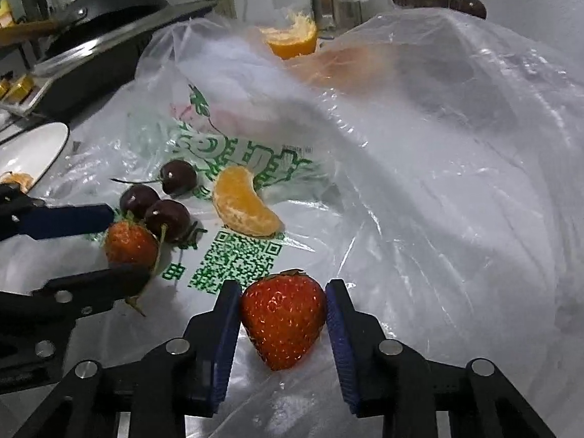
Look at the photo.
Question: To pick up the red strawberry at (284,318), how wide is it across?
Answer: 3.3 cm

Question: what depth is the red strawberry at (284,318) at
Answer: 10.6 cm

